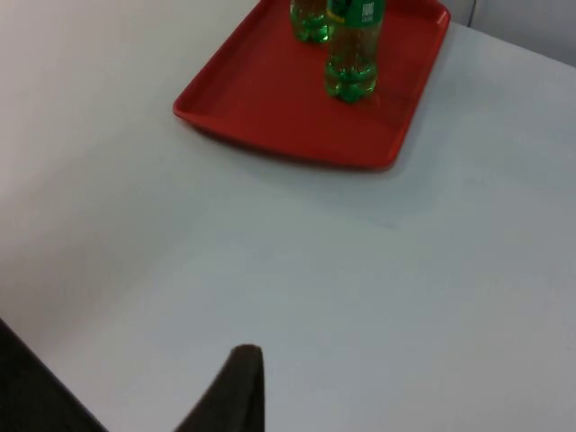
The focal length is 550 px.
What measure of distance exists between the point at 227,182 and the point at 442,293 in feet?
0.78

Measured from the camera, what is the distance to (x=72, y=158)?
22.99 inches

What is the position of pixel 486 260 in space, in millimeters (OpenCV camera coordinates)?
(179, 26, 495)

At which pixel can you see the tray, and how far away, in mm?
(270, 90), 660 mm

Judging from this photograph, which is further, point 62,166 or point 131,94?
point 131,94

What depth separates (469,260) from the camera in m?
0.49

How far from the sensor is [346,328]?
1.481 ft

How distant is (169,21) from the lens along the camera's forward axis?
0.76m

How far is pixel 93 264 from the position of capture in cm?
49.5

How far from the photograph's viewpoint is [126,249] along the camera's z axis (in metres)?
0.51

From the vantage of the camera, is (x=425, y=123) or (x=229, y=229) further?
(x=425, y=123)

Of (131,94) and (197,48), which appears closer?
(131,94)

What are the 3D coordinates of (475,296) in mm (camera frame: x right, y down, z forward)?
(161, 55, 471)

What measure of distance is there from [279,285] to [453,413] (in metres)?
0.17

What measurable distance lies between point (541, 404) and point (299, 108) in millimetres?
394

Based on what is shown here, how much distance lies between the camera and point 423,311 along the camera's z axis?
1.513ft

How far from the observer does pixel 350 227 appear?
522mm

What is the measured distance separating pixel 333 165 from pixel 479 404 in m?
0.28
